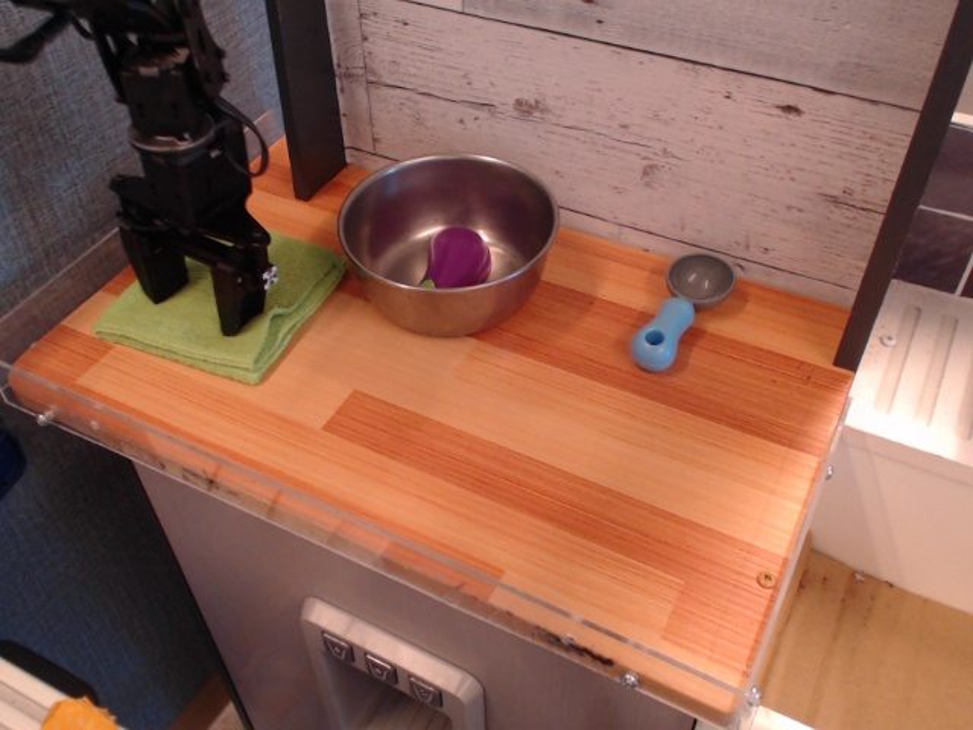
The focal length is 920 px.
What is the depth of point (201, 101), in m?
0.436
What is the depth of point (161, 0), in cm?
38.0
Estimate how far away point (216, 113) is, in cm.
46.0
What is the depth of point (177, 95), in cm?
42.1
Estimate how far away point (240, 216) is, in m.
0.470
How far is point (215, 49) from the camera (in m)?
0.438
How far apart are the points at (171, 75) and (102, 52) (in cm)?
3.0
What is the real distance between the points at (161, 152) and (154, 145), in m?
0.005
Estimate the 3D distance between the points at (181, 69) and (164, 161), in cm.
4.9
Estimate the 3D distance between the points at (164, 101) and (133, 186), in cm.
7.8
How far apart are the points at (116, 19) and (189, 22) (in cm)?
3.0
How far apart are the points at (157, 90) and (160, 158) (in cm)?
3.6
